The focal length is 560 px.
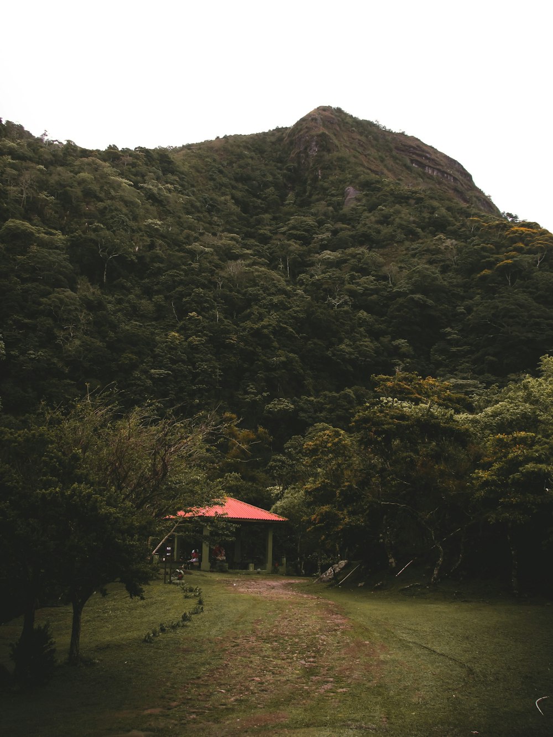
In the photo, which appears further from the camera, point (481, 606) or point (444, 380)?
point (444, 380)

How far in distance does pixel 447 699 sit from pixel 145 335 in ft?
134

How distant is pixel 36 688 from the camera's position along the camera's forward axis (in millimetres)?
8344

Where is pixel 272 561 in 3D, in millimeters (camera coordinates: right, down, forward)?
(-196, 10507, 30234)

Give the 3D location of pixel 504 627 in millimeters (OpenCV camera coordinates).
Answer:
(4935, 5612, 12016)

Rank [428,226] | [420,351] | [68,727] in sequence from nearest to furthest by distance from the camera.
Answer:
1. [68,727]
2. [420,351]
3. [428,226]

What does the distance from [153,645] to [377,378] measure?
69.9 ft

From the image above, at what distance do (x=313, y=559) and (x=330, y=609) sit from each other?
16.2 meters

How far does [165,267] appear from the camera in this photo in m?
56.4

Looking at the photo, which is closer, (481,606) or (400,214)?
(481,606)

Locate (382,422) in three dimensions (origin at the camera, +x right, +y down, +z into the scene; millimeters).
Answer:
(3636, 1832, 18969)

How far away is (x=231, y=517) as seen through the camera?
24062 millimetres

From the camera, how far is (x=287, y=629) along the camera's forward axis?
11.9 m

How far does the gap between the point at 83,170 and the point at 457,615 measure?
62.6 metres

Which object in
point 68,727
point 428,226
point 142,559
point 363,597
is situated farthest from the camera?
point 428,226

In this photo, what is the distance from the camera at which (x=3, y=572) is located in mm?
8336

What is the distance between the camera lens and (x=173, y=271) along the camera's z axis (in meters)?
55.3

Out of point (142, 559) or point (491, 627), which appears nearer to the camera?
point (142, 559)

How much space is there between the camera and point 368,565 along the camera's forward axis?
2125cm

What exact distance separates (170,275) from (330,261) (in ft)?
70.0

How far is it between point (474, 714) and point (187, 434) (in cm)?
945

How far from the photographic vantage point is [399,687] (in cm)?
818

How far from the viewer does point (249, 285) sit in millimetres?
58062
